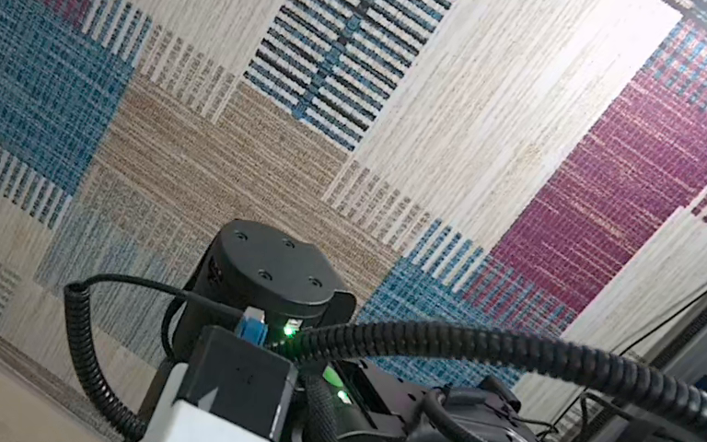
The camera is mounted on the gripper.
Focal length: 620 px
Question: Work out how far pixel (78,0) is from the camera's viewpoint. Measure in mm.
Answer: 707mm.

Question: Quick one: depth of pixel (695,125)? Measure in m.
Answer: 0.760m.

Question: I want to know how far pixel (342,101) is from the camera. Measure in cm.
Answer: 74.1cm.

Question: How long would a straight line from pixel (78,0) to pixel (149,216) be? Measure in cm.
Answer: 26.6cm.

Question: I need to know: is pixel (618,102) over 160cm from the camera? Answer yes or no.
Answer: No.

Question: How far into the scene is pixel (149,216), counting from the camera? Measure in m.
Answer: 0.781m.

